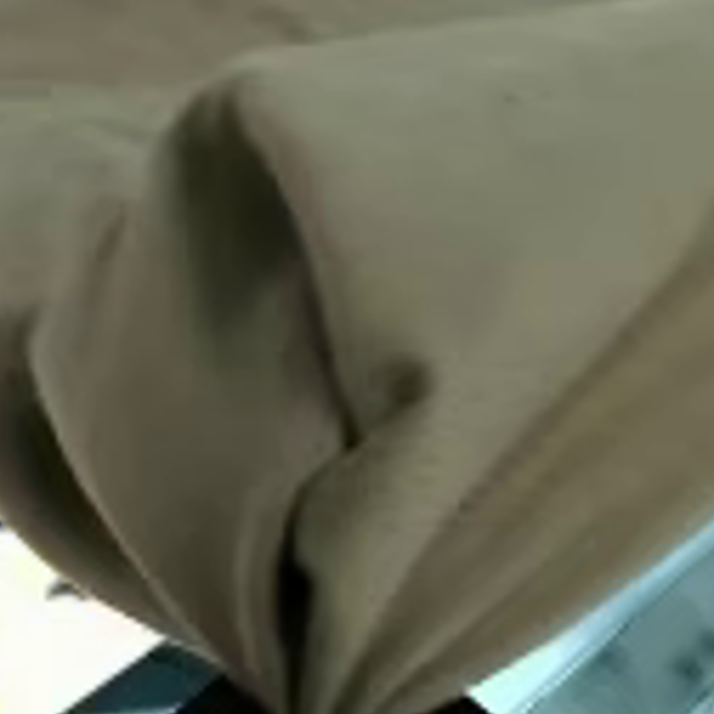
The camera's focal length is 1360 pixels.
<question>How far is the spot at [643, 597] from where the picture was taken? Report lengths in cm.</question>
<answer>About 59.2 cm from the camera.</answer>
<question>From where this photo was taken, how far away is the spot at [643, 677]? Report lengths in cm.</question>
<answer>I'd say 59.0 cm.</answer>
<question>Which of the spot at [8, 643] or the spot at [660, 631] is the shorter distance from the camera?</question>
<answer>The spot at [8, 643] is closest.</answer>
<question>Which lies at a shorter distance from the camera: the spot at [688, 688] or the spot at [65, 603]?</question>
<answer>The spot at [65, 603].</answer>
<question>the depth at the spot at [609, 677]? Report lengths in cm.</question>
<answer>Around 58.0 cm.</answer>
